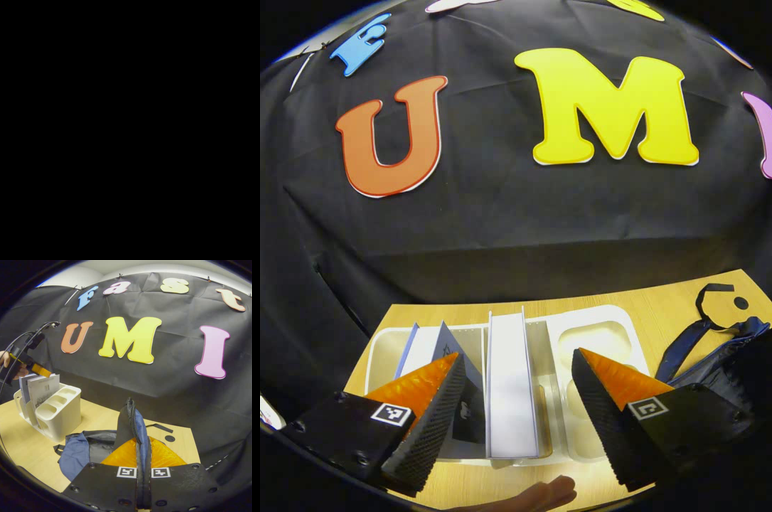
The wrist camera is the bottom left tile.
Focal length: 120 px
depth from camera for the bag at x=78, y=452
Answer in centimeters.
30.6 centimeters
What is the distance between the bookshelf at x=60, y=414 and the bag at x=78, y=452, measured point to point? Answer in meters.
0.168 meters
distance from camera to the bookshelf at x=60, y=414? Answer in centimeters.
36.5 centimeters
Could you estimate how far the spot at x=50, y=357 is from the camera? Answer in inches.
38.4 inches
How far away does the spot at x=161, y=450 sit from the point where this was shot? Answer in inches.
3.7 inches
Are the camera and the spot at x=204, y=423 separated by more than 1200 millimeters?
No
